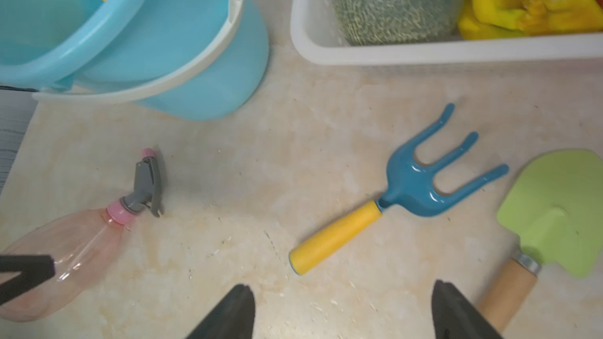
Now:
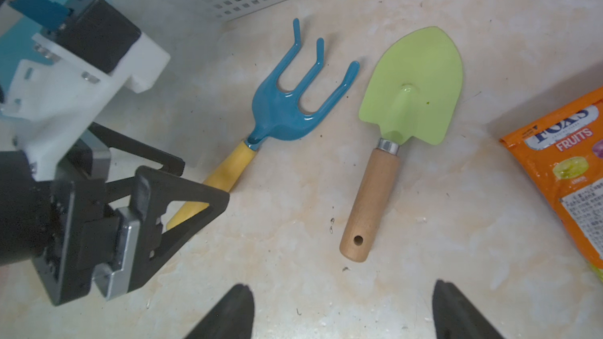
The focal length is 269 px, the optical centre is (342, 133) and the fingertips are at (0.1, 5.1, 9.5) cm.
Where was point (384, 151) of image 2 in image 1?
[523, 267]
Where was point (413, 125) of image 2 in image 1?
[557, 250]
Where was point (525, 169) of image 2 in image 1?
out of view
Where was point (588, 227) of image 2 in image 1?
out of view
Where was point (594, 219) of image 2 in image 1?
out of view
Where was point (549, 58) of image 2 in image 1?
out of view
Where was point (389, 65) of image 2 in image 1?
[539, 179]
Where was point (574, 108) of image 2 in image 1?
out of view
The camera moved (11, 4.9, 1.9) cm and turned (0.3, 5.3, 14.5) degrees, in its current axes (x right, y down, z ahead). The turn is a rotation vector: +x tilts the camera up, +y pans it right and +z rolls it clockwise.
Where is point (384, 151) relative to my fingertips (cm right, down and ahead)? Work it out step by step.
Match in image 1: (523, 267)
Lens distortion: small
Corrected for the turn = (523, 267) rotated by (-0.3, -5.3, -14.5) degrees = (515, 217)
Shift in x = 515 - 384 = 131 px
Pixels from centre = 515 - 342 = 173 px
Depth = (focal length × move right - pixels from centre × move ahead) / shift = (269 × 11 - 173 × 1.9) / 131 = (2959 - 328.7) / 131 = 2630.3 / 131 = 20.1 cm
Right of the camera = (x - centre x) × depth / focal length = (384 - 342) × 20.1 / 269 = 3.1 cm
Down from the camera = (y - centre y) × depth / focal length = (151 - 133) × 20.1 / 269 = 1.3 cm
From the fingertips = (right, down, depth) - fingertips = (3.1, 1.3, 20.1) - (0.1, 5.1, 9.5) = (3.0, -3.8, 10.6) cm
Between the fingers? no
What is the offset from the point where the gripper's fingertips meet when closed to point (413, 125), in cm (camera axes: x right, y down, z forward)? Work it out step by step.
Match in image 1: (557, 250)
Lens distortion: small
Corrected for the turn = (557, 250) rotated by (-0.3, -5.3, -14.5) degrees = (540, 193)
Shift in x = 540 - 413 = 127 px
Pixels from centre = 540 - 342 = 198 px
Depth = (focal length × move right - pixels from centre × move ahead) / shift = (269 × 11 - 198 × 1.9) / 127 = (2959 - 376.2) / 127 = 2582.8 / 127 = 20.3 cm
Right of the camera = (x - centre x) × depth / focal length = (413 - 342) × 20.3 / 269 = 5.4 cm
Down from the camera = (y - centre y) × depth / focal length = (125 - 133) × 20.3 / 269 = -0.6 cm
From the fingertips = (right, down, depth) - fingertips = (5.4, -0.6, 20.3) - (0.1, 5.1, 9.5) = (5.3, -5.7, 10.8) cm
Between the fingers? no
